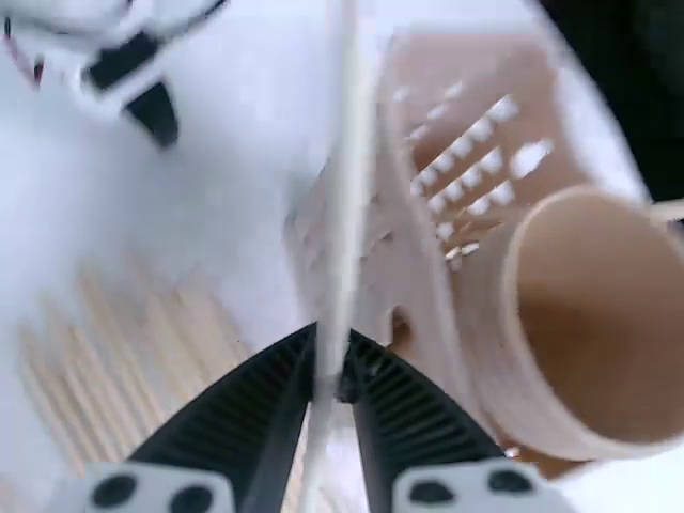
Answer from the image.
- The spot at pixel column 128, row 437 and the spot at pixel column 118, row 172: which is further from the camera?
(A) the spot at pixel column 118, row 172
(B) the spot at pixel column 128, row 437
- A
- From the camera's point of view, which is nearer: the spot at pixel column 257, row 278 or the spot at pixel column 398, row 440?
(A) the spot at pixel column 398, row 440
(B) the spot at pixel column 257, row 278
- A
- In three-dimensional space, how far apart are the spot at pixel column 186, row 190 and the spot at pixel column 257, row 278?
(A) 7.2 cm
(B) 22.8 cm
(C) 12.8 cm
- A
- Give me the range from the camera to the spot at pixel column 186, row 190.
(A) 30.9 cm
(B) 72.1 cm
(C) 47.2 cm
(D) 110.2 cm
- A
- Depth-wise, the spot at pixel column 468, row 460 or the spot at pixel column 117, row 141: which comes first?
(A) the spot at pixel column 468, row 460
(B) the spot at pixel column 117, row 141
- A
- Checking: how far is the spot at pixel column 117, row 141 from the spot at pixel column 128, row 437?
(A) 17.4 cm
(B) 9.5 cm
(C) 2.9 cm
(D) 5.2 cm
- A
